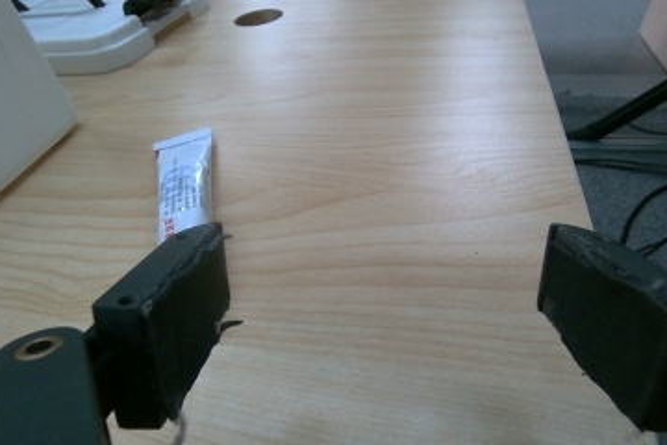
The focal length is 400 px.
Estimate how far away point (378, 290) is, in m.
0.150
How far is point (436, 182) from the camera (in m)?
0.189
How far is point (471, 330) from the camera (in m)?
0.134
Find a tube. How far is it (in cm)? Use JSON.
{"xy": [180, 186], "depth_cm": 18.4}
